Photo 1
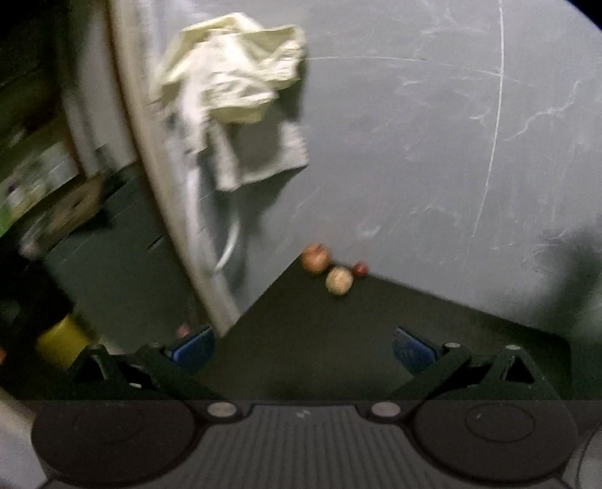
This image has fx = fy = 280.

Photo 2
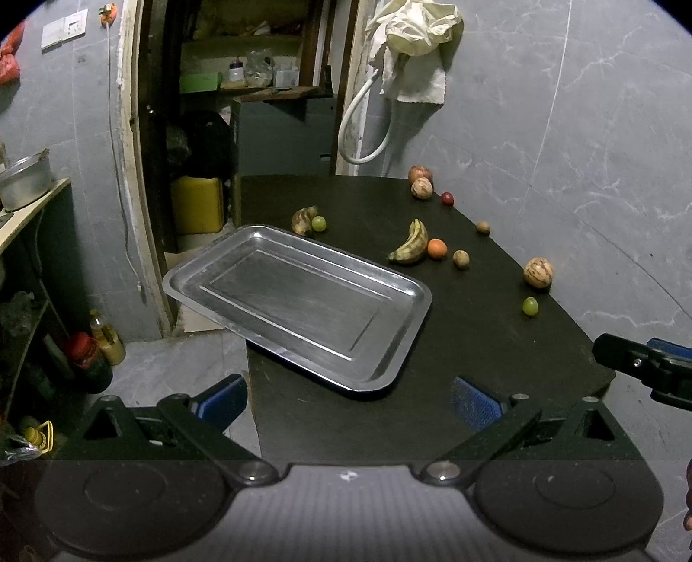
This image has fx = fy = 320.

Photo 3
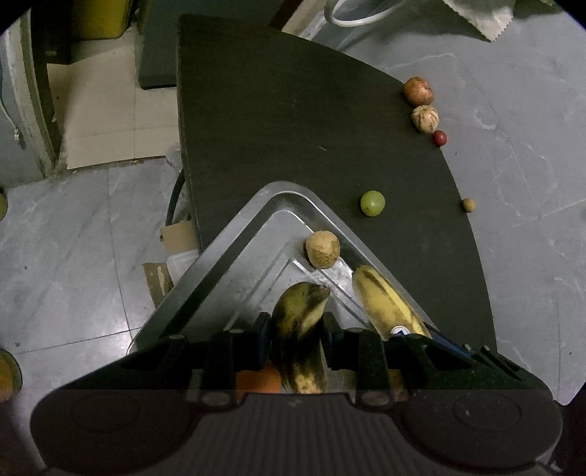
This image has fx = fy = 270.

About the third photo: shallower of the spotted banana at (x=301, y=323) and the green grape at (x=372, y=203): spotted banana
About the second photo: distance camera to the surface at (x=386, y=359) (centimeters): 32.6
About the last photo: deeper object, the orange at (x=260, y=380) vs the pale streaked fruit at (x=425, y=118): pale streaked fruit
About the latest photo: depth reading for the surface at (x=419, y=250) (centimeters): 32.1
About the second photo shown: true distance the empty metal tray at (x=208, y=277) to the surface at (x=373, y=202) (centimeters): 39.7
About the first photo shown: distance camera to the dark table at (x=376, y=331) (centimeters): 49.9
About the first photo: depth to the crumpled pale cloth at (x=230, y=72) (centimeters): 33.8
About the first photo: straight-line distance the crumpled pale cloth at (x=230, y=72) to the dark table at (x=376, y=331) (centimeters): 50.7
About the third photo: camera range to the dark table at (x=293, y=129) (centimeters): 25.8
